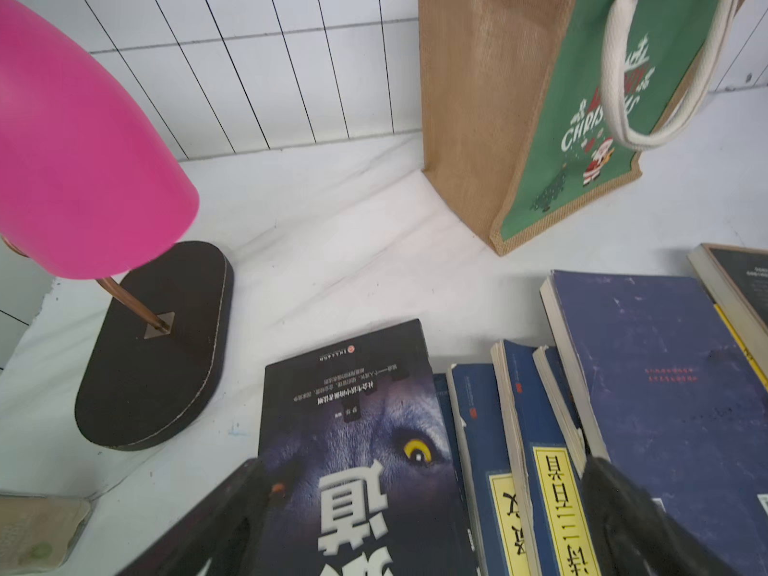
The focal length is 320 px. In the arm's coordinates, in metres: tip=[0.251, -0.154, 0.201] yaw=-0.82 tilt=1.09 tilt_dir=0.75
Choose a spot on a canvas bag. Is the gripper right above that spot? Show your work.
Canvas bag: at (538, 126)
Where the gripper would land: (416, 508)
Gap right in the image ≈ 0.100 m
Gap up in the image ≈ 0.240 m
Image right, in the arm's axes = (cos(yaw), sin(yaw)) = (cos(-0.82), sin(-0.82)) = (0.682, -0.731)
Image up, in the arm's axes = (-sin(yaw), cos(yaw)) = (0.731, 0.682)
Move = gap right · image right + gap up · image up = 0.100 · (0.682, -0.731) + 0.240 · (0.731, 0.682) = (0.244, 0.091) m
Target = tip + move = (0.251, -0.154) + (0.244, 0.091) = (0.495, -0.063) m
Length of the move = √(0.244² + 0.091²) = 0.260 m
Lined up (within 0.02 m)? 0.260 ≥ 0.02, so no
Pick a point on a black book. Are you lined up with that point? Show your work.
Black book: at (354, 428)
Where the gripper would land: (416, 508)
Gap right in the image ≈ -0.046 m
Gap up in the image ≈ 0.047 m
Image right, in the arm's axes = (cos(yaw), sin(yaw)) = (cos(-0.82), sin(-0.82)) = (0.682, -0.731)
Image up, in the arm's axes = (-sin(yaw), cos(yaw)) = (0.731, 0.682)
Move = gap right · image right + gap up · image up = -0.046 · (0.682, -0.731) + 0.047 · (0.731, 0.682) = (0.003, 0.066) m
Target = tip + move = (0.251, -0.154) + (0.003, 0.066) = (0.254, -0.088) m
Length of the move = √(0.003² + 0.066²) = 0.066 m
Lined up (within 0.02 m)? 0.066 ≥ 0.02, so no
